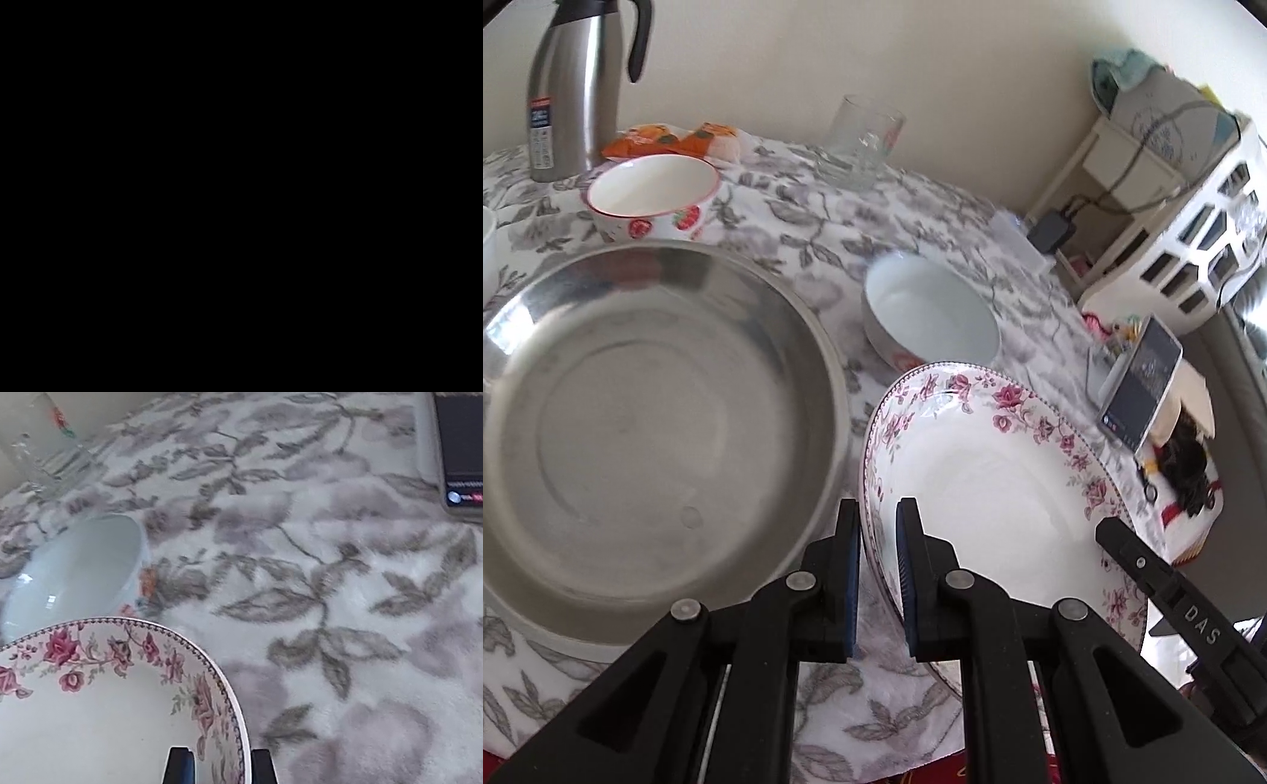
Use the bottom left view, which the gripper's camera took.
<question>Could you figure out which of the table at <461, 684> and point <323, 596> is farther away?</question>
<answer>point <323, 596></answer>
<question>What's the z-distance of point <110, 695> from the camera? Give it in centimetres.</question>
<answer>17.4</answer>
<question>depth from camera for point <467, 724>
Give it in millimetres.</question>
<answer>177</answer>
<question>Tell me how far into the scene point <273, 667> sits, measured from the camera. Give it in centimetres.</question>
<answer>23.4</answer>
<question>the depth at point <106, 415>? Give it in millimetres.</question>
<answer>604</answer>
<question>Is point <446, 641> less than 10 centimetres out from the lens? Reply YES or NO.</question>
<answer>NO</answer>
